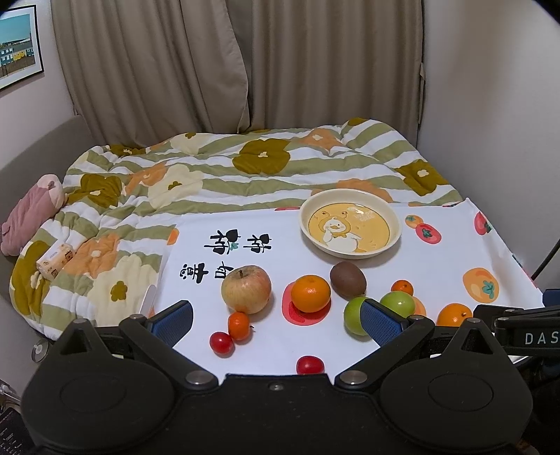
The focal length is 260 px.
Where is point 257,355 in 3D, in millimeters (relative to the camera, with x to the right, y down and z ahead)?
(-26, 156, 335)

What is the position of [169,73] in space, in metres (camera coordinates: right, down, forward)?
(-0.584, -0.923, 1.117)

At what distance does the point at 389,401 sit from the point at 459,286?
0.45 m

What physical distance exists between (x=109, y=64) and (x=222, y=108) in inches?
31.57

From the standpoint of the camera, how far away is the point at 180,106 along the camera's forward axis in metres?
1.27

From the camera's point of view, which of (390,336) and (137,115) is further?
(137,115)

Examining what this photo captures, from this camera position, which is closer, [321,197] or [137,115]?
[321,197]

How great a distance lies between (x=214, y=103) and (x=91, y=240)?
919 millimetres

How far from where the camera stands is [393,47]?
1048 millimetres

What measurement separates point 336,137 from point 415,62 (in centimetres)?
69.7

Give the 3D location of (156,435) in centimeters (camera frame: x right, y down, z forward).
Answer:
(-2.5, 4.0, 3.9)

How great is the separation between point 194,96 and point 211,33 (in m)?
0.39

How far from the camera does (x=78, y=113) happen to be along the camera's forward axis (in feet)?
3.87

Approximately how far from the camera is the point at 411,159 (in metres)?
1.02

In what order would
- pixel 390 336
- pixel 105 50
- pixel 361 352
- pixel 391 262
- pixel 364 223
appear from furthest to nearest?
pixel 105 50, pixel 364 223, pixel 391 262, pixel 361 352, pixel 390 336

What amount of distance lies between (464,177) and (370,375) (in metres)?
1.34

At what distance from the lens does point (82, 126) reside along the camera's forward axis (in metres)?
1.20

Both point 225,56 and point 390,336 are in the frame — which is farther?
point 225,56

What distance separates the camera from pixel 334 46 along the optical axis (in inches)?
43.30

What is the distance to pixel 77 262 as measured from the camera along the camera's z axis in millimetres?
715

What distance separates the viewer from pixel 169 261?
1.558ft

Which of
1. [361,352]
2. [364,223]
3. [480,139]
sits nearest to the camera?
[361,352]

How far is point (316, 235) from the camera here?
1.609ft
